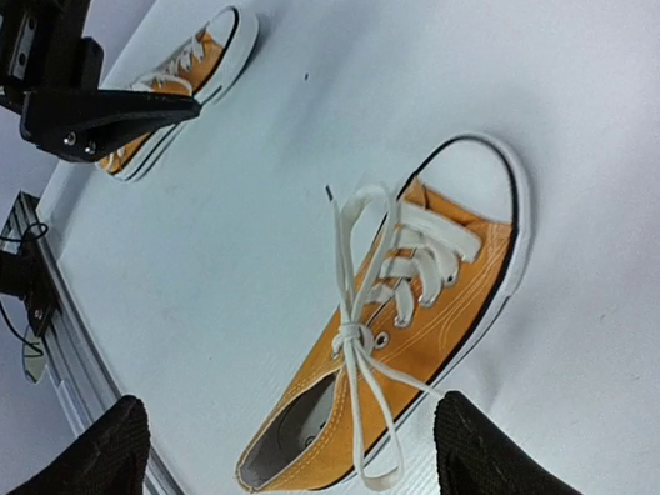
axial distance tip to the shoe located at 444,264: 11.5 centimeters.
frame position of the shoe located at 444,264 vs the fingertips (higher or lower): Higher.
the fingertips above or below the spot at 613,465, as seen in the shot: Above.
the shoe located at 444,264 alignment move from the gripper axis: Right 7.7 centimeters, down 3.8 centimeters.
